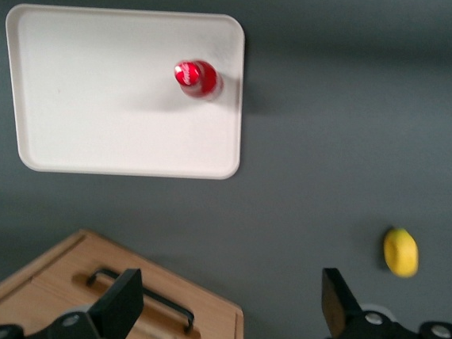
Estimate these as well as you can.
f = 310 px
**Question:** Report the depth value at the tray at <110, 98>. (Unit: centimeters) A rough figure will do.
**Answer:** around 51 centimeters

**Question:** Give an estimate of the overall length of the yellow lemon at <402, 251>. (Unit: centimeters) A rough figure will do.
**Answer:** around 9 centimeters

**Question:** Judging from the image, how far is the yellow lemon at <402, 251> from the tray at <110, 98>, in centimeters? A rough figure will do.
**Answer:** around 56 centimeters

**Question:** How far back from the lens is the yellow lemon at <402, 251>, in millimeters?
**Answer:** around 528 millimeters

